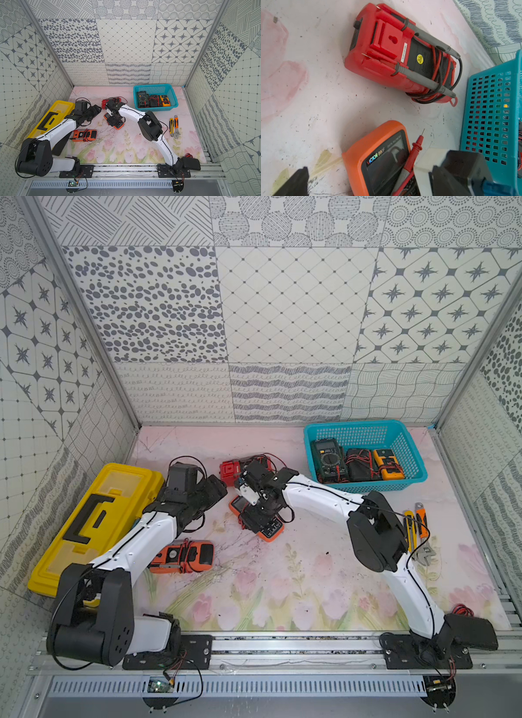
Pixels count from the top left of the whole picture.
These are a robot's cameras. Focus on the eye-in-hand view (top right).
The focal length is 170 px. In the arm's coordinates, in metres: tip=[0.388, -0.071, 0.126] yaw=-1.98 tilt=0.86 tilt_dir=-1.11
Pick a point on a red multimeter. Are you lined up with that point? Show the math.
Red multimeter: at (393, 54)
Spot straight below the gripper: (311, 146)
Error right in the image ≈ 0.072 m
Error up in the image ≈ 0.098 m
Image right, in the arm's axes = (cos(yaw), sin(yaw)) = (cos(-1.98), sin(-1.98)) = (-0.398, -0.917)
Image up, in the arm's axes = (-sin(yaw), cos(yaw)) = (0.917, -0.398)
Move = error right · image right + error up · image up = 0.072 · (-0.398, -0.917) + 0.098 · (0.917, -0.398) = (0.061, -0.105) m
Target = tip + move = (0.388, -0.071) + (0.061, -0.105) = (0.449, -0.176) m
Length of the move = √(0.061² + (-0.105)²) = 0.121 m
Lined up (within 0.02 m)? 0.121 ≥ 0.02, so no
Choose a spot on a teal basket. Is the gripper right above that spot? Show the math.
Teal basket: at (495, 107)
Spot straight below the gripper: (311, 146)
Error right in the image ≈ 0.335 m
Error up in the image ≈ 0.041 m
Image right, in the arm's axes = (cos(yaw), sin(yaw)) = (cos(-1.98), sin(-1.98)) = (-0.398, -0.917)
Image up, in the arm's axes = (-sin(yaw), cos(yaw)) = (0.917, -0.398)
Move = error right · image right + error up · image up = 0.335 · (-0.398, -0.917) + 0.041 · (0.917, -0.398) = (-0.096, -0.324) m
Target = tip + move = (0.388, -0.071) + (-0.096, -0.324) = (0.292, -0.395) m
Length of the move = √((-0.096)² + (-0.324)²) = 0.338 m
Lined up (within 0.02 m)? 0.338 ≥ 0.02, so no
